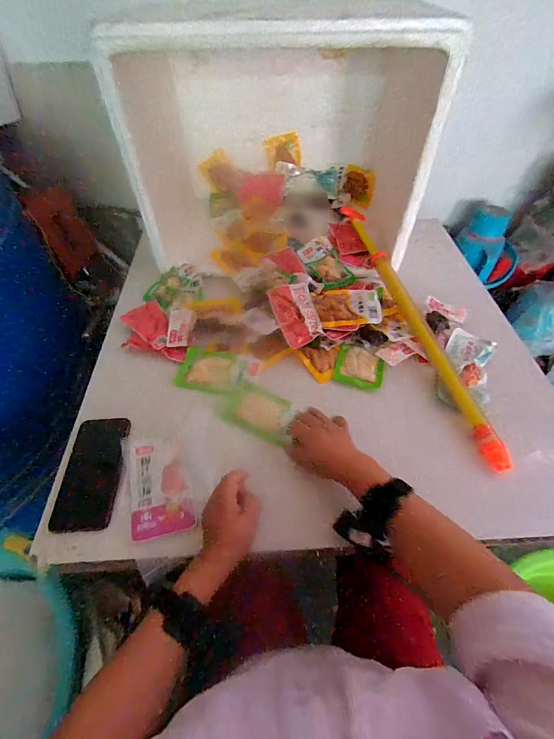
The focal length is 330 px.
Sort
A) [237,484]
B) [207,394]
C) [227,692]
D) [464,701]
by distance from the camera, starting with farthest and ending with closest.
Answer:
[207,394] > [237,484] > [227,692] > [464,701]

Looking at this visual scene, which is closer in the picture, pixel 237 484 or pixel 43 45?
pixel 237 484

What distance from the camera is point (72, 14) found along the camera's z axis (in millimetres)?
791

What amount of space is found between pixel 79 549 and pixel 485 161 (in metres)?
1.446

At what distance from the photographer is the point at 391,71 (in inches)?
28.20

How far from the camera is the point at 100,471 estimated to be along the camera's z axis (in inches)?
18.30

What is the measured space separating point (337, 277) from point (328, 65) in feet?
1.475

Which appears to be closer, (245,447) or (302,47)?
(245,447)

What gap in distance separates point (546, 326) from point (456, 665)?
1152mm

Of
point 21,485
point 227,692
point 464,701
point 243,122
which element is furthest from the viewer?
point 243,122

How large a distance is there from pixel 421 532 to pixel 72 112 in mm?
1205

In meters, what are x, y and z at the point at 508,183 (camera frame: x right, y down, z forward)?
(0.721, -0.576, 1.070)

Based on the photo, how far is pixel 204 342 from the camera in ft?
1.987

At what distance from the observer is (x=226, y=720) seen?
23.2cm

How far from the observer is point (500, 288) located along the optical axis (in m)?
1.128

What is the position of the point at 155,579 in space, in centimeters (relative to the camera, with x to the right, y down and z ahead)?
(-14.4, 24.9, 38.4)

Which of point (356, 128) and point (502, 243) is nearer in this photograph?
point (356, 128)

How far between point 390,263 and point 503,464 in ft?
1.417

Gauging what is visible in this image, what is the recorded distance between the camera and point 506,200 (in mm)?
1091

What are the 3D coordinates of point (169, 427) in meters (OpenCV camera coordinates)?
(-0.167, 0.090, 0.509)

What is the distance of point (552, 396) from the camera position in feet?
1.852

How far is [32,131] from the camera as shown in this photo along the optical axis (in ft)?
2.780
